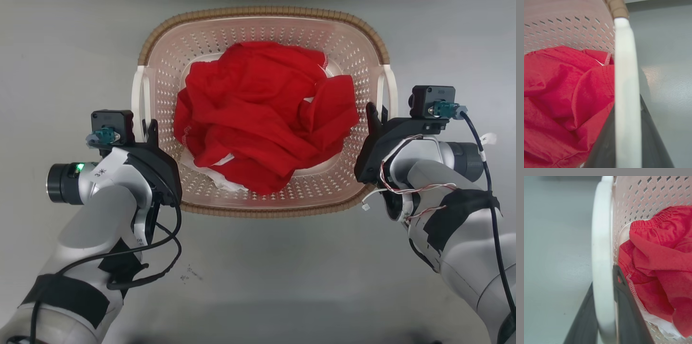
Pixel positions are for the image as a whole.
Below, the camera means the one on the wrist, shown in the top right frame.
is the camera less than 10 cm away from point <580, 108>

no

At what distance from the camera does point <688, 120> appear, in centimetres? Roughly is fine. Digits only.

16

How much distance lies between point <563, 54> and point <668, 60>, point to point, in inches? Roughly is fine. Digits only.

7

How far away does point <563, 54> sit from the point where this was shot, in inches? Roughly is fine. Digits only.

8

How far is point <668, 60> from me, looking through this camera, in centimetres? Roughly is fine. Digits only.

18

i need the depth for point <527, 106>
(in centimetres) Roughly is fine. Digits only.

18

